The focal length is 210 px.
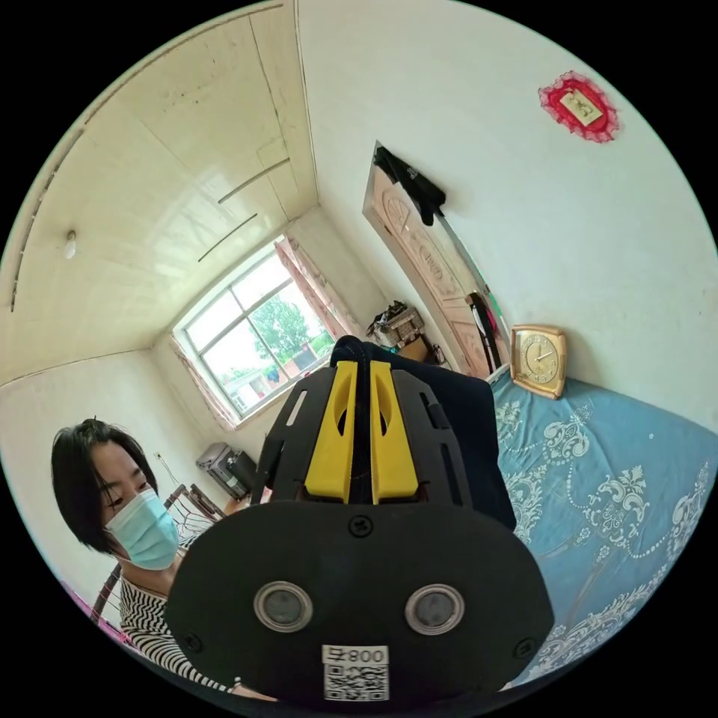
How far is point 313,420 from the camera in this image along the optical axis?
80 mm

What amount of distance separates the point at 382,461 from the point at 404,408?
0.03 meters

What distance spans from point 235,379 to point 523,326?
3561 mm

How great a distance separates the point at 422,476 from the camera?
6.2cm

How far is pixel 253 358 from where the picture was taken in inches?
115.91

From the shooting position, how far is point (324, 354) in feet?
9.82

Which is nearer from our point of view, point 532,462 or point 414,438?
point 414,438

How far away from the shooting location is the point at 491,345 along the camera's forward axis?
1082 millimetres

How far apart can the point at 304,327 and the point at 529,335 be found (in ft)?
8.84

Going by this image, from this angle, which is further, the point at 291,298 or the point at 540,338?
the point at 291,298

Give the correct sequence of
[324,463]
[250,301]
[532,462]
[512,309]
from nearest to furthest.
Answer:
1. [324,463]
2. [532,462]
3. [512,309]
4. [250,301]

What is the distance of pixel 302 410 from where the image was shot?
8.3 centimetres

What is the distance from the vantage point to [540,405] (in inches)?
30.21

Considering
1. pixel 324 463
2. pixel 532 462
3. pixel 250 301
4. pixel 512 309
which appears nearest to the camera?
pixel 324 463

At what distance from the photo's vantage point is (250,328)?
282.7cm

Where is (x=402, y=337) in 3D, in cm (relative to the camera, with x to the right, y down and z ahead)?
(42.8, -31.6, 223.1)

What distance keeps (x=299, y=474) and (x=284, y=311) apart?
3.08m

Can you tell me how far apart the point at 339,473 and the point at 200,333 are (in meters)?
3.77

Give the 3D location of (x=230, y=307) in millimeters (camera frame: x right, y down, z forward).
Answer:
(-1990, -886, 2717)

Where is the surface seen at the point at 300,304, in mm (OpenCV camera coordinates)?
(-888, -886, 2809)

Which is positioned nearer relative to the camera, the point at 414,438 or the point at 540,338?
the point at 414,438

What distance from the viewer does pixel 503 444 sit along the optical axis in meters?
0.78
